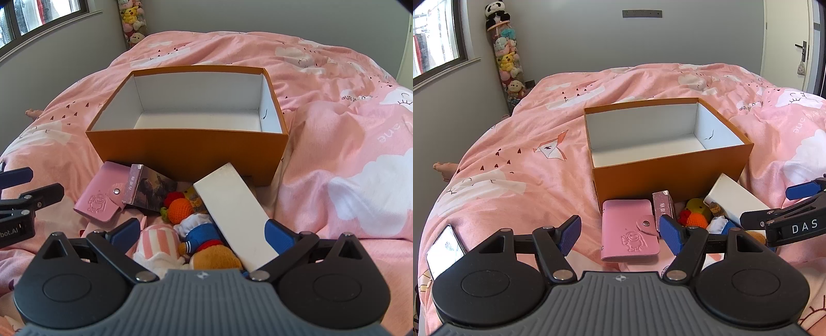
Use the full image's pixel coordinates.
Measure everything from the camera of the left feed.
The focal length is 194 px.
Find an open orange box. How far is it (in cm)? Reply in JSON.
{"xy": [191, 153], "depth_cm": 26.4}
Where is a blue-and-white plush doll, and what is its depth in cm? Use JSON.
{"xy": [199, 235], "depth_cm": 22.9}
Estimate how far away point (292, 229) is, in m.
0.24
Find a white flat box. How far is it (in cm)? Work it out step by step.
Pixel: (236, 213)
Endpoints: (220, 229), (260, 204)
Size in the image = √((260 - 220)² + (229 - 204)²) = 47 px
Actual size ≈ 5.8 cm
Depth = focal length × actual size / size in the image = 194 × 5.8 / 47 = 23.9 cm
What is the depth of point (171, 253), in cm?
20.9
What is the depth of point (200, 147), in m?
0.25
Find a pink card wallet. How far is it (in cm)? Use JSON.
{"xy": [102, 200], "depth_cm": 25.1}
